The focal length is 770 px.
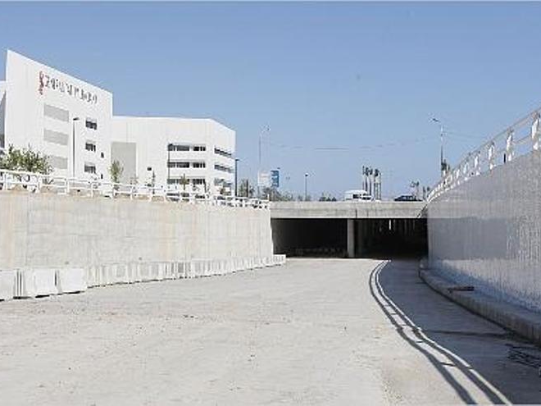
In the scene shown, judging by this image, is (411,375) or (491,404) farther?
(411,375)

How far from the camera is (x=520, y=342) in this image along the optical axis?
516 inches

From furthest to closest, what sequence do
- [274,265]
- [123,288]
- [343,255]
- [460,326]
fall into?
[343,255]
[274,265]
[123,288]
[460,326]

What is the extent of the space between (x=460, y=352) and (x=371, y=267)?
38.3 m

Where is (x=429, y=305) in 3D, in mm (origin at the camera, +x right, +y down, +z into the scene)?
(4296, 2777, 21116)

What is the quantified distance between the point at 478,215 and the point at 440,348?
10.7 meters

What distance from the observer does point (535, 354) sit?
11.6 m

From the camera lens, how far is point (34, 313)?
16936 millimetres

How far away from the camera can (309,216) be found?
67.0 m

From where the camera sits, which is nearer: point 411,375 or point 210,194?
point 411,375

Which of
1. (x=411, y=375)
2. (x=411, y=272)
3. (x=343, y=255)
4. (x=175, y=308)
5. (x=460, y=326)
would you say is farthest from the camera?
(x=343, y=255)

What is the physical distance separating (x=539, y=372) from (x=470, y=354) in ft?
6.16

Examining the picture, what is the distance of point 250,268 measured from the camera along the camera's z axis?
45891 mm

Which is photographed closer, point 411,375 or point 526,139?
point 411,375

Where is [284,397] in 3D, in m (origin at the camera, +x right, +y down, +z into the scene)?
(0.15, 2.09, 8.34)

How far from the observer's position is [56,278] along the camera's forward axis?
898 inches

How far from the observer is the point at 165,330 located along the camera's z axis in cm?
1428

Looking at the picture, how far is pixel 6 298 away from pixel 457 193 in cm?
1641

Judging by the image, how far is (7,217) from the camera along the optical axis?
84.4 feet

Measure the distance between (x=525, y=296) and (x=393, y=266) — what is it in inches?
1471

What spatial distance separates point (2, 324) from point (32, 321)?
29.5 inches

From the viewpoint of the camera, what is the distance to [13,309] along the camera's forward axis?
1784 centimetres

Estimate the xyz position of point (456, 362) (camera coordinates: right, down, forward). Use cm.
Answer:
(259, 222, 1091)
